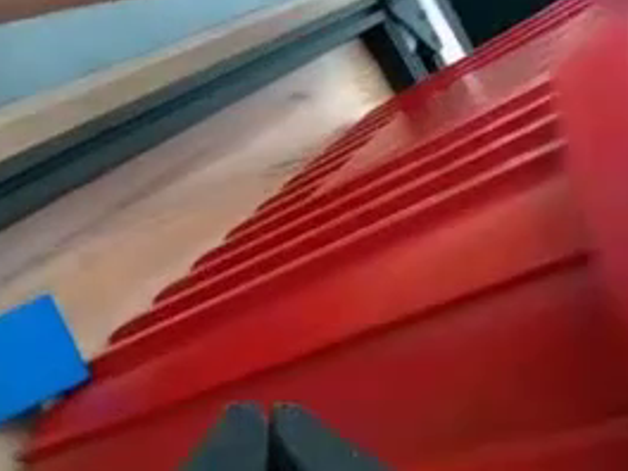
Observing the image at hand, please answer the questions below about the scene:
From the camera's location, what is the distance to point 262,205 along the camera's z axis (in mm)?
382

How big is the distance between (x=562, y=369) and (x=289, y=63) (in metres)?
0.343

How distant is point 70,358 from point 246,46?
0.807ft

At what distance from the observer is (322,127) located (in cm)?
48.7

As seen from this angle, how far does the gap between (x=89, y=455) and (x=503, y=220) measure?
135 mm

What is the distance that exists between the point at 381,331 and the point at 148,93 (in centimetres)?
22.2

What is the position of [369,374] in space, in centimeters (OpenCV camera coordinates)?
(1.1, 3.0, 16.8)

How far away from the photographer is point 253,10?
0.459 metres

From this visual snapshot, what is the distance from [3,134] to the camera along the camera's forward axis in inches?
10.82

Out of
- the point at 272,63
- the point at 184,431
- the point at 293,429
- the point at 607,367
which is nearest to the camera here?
the point at 293,429

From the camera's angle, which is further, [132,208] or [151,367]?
[132,208]

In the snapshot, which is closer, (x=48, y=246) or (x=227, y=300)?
(x=227, y=300)

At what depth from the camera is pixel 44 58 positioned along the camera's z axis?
314 mm

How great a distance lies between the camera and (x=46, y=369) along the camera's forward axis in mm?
234

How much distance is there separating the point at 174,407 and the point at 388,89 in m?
0.425

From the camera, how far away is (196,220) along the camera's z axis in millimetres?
356

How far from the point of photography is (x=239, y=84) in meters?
0.412

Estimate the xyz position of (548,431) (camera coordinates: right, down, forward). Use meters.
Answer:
(0.043, 0.037, 0.151)

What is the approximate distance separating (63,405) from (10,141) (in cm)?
10.2

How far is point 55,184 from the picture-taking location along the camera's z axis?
0.277 metres

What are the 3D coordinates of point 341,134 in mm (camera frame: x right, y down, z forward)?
(14, -61, 485)

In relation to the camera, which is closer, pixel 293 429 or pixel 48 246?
pixel 293 429

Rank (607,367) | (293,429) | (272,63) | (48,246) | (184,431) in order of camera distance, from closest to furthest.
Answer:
(293,429) → (607,367) → (184,431) → (48,246) → (272,63)
